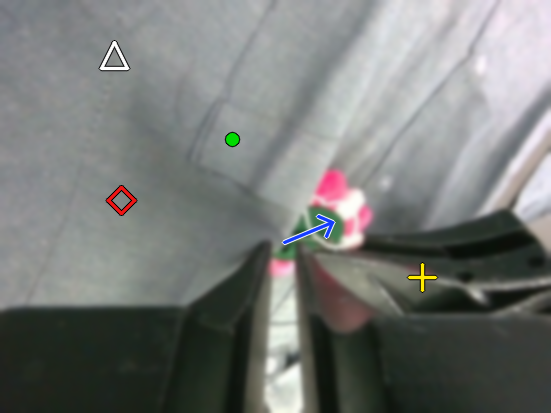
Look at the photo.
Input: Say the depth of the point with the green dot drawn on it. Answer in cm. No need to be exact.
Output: Roughly 12 cm.
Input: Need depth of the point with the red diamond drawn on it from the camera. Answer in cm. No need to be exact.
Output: Roughly 11 cm.
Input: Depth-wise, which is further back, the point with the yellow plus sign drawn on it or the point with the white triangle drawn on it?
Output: The point with the yellow plus sign drawn on it.
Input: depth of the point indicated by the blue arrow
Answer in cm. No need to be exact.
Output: Roughly 16 cm.
